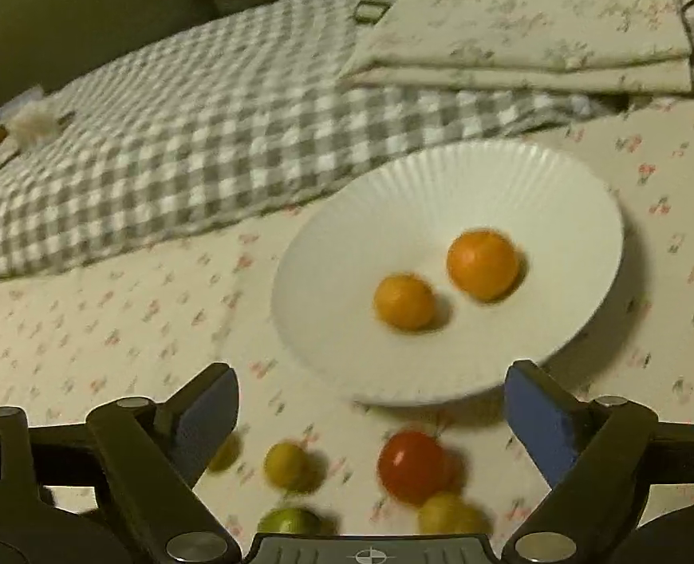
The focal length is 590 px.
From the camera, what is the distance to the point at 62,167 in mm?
600

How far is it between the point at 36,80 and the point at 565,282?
110.9 centimetres

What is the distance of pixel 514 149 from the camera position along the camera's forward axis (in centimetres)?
38.2

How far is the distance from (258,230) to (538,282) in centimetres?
24.5

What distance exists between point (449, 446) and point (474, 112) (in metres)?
0.270

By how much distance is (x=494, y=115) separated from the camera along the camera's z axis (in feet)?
1.432

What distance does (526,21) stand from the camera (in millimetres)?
486

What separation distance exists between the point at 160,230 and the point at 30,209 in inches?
7.34

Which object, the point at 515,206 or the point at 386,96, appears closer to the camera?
the point at 515,206

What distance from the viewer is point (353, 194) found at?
0.418 meters

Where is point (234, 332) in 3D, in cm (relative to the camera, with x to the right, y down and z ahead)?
(-7.8, 3.6, 41.2)

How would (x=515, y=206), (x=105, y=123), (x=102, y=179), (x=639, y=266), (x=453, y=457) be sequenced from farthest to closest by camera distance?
(x=105, y=123) → (x=102, y=179) → (x=515, y=206) → (x=639, y=266) → (x=453, y=457)

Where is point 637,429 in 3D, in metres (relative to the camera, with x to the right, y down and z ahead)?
(0.044, 0.024, 0.082)

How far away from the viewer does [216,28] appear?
86.0 centimetres

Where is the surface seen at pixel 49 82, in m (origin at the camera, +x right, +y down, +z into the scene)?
(-0.594, -0.380, 1.024)

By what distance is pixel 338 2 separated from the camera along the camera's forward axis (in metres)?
0.765

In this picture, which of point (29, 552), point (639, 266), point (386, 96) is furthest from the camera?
point (386, 96)

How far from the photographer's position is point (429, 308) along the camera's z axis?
0.338 m

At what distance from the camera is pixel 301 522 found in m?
0.266

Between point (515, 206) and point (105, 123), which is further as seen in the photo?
point (105, 123)

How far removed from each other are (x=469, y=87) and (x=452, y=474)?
31.0cm

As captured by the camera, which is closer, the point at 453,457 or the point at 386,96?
the point at 453,457
